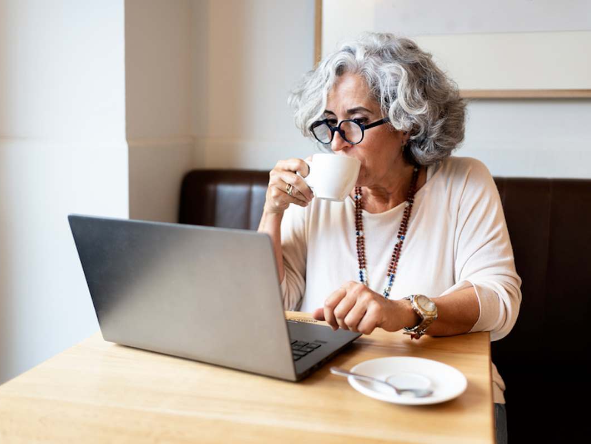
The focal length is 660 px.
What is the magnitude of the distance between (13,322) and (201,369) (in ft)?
4.18

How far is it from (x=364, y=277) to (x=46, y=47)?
3.75ft

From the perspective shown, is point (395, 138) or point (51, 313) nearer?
point (395, 138)

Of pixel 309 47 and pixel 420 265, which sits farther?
pixel 309 47

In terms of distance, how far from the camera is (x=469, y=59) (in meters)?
1.99

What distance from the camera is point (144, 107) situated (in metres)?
1.95

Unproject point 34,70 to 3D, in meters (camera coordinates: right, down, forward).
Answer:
(-0.76, -0.44, 1.91)

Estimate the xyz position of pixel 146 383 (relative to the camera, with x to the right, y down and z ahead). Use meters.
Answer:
(-0.21, 0.23, 0.93)

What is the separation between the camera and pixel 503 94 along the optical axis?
1970 mm

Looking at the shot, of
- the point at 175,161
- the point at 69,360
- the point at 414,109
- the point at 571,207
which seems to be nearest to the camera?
the point at 69,360

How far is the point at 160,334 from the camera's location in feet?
3.30

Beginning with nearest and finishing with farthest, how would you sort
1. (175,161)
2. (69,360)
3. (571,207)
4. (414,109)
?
(69,360) → (414,109) → (571,207) → (175,161)

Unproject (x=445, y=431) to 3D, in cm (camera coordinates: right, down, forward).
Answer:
(18, 24, 77)

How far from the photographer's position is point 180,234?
0.89 meters

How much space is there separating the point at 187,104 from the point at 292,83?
1.20 ft

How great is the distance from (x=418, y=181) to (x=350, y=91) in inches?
10.7

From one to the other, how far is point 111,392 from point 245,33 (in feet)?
5.12

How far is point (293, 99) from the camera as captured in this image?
5.41 ft

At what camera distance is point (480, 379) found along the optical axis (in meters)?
0.93

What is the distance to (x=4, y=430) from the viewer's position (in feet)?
2.61

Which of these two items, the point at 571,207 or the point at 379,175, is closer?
the point at 379,175

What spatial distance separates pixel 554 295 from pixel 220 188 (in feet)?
3.40

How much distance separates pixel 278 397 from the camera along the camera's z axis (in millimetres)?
869
